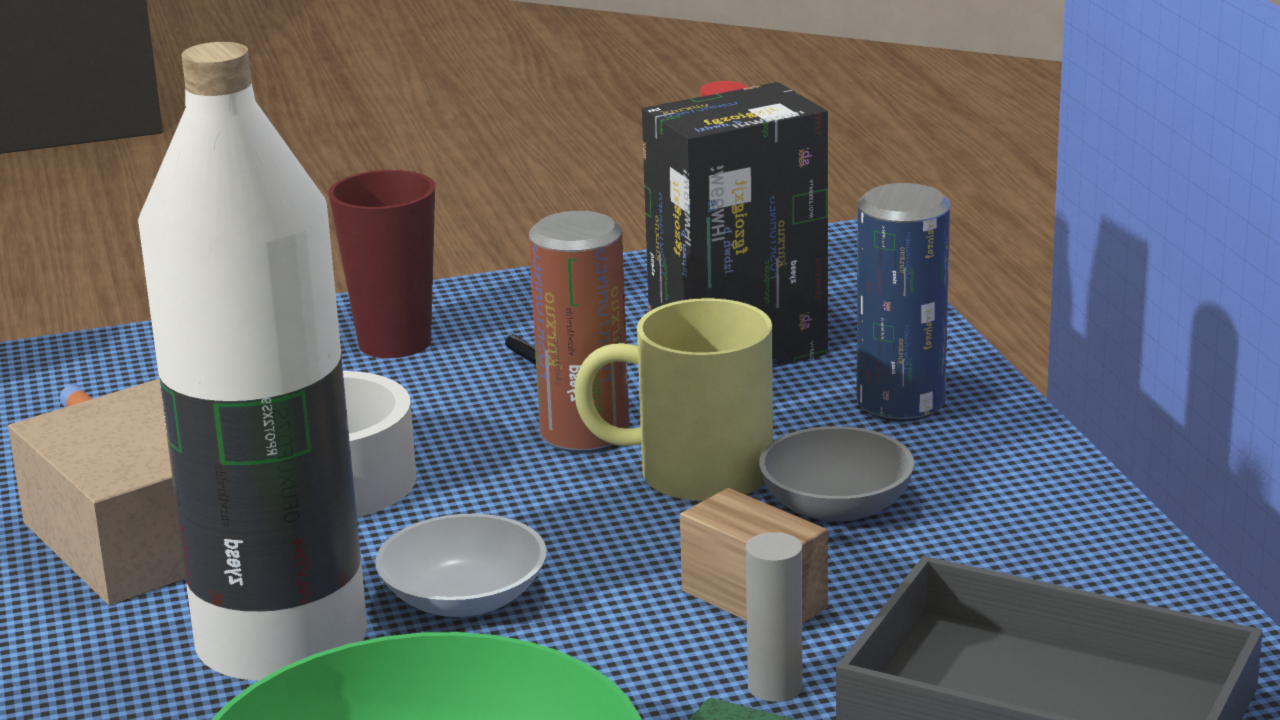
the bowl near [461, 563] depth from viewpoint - 127 centimeters.
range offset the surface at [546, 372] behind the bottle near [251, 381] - 26 centimeters.
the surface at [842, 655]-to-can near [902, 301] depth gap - 19 centimeters.
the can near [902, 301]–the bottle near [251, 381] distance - 43 centimeters.
